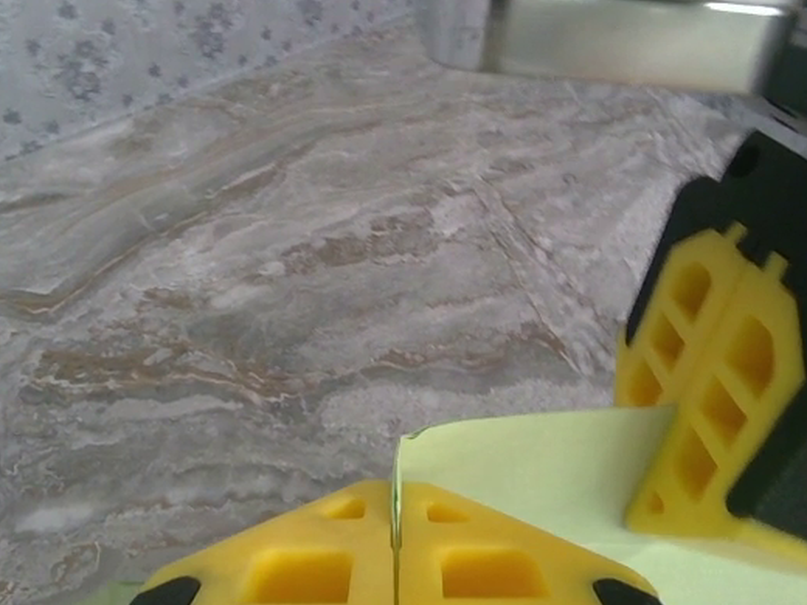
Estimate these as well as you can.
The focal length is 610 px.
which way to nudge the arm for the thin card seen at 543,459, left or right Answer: right
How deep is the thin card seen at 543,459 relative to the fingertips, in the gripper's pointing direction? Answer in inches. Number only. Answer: 0.7
